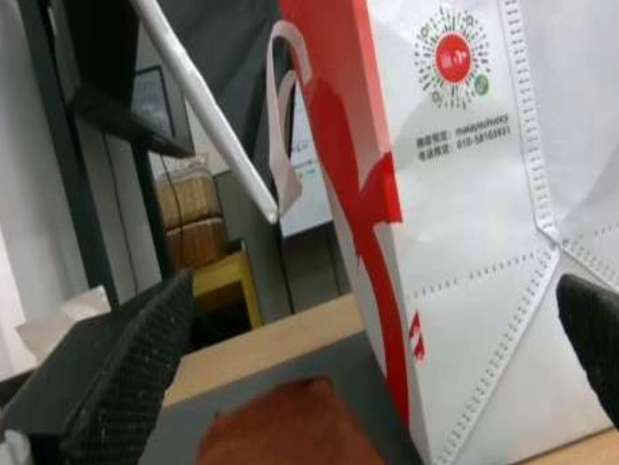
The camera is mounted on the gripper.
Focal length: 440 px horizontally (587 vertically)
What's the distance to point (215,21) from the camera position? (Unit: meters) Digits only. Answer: 1.056
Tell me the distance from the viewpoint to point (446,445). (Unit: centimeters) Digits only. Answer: 25.1
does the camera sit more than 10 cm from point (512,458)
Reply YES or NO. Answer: YES
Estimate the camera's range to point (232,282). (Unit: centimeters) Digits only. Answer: 236.8
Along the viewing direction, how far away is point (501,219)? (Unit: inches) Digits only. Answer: 9.9
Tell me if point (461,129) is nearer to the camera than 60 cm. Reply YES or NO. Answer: YES
